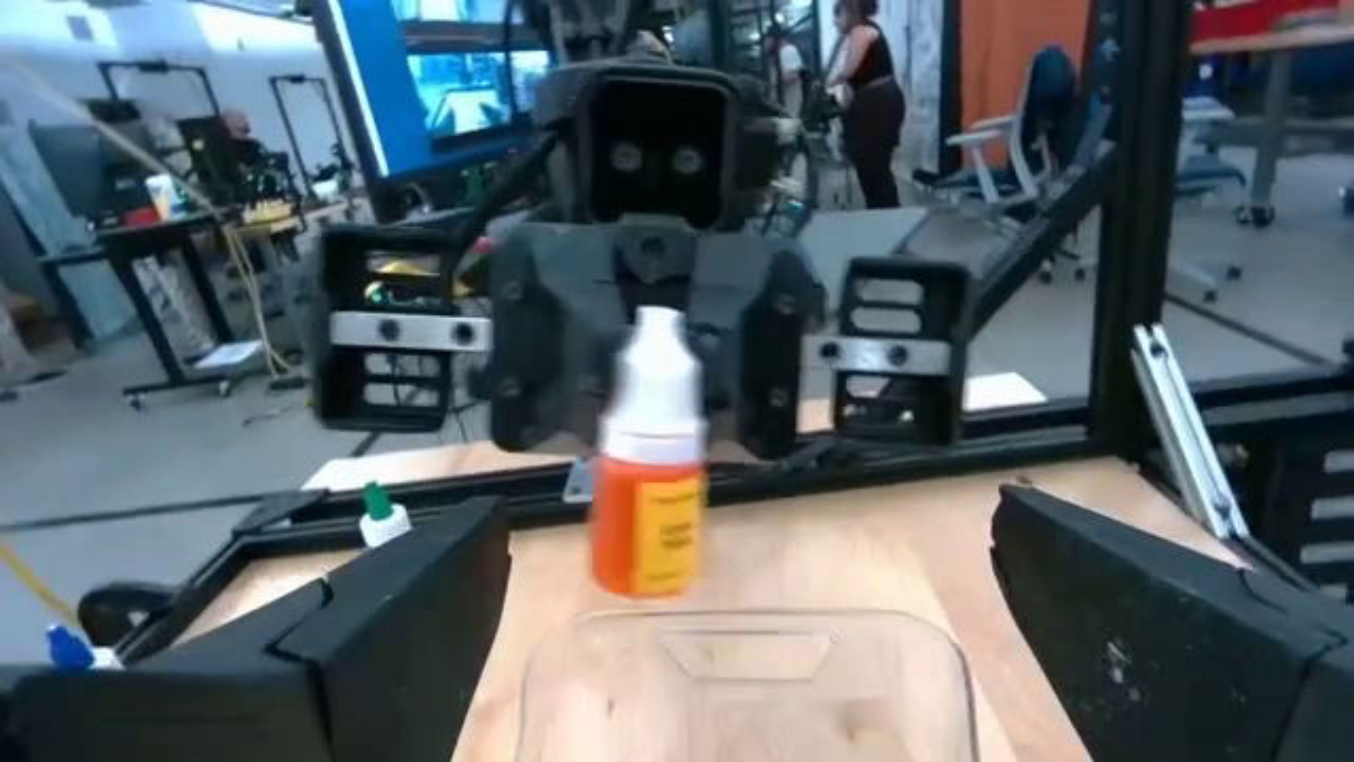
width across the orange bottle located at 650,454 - 1.7 centimeters
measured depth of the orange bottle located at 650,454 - 10.7 centimeters
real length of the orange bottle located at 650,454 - 4.6 centimeters
